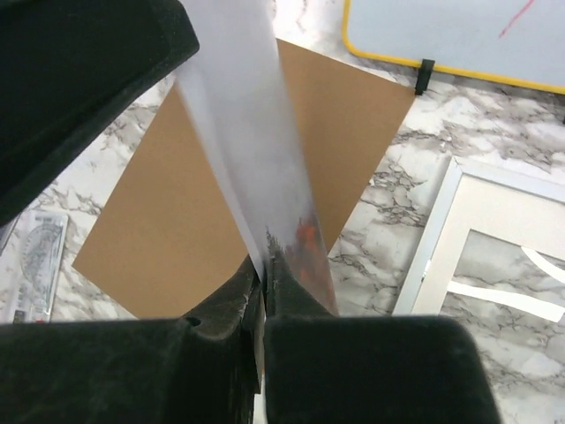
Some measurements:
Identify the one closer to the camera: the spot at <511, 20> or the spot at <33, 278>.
The spot at <511, 20>.

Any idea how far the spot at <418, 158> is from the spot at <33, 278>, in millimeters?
542 millimetres.

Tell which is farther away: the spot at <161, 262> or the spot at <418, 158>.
The spot at <161, 262>.

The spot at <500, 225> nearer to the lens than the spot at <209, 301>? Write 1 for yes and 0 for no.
0

